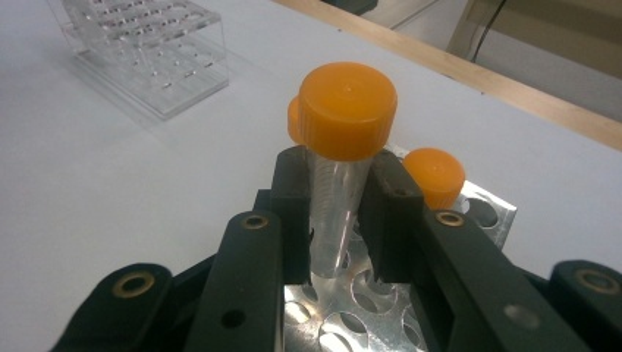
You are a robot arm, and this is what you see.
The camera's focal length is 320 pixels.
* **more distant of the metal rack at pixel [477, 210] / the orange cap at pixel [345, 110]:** metal rack
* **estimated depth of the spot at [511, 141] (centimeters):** 31.8
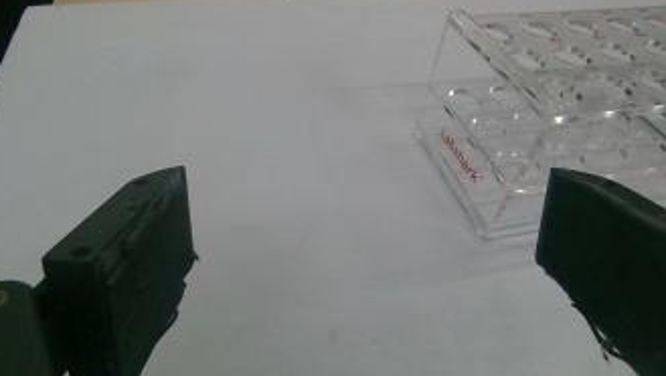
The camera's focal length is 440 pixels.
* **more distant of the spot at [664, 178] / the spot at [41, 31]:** spot at [41, 31]
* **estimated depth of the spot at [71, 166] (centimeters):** 21.4
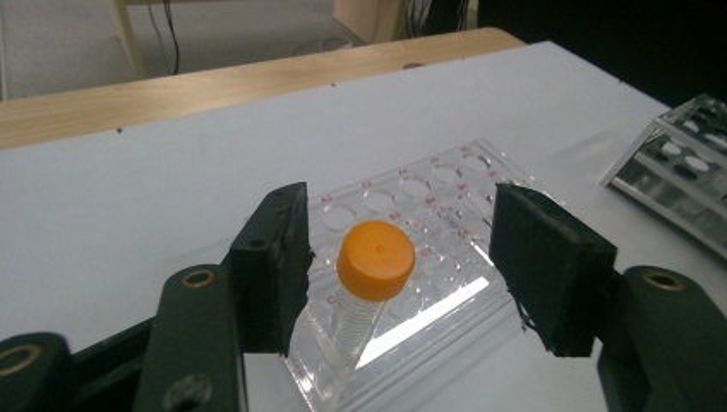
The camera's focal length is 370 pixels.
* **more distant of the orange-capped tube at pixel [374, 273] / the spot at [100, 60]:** spot at [100, 60]
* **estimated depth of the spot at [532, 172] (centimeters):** 34.1
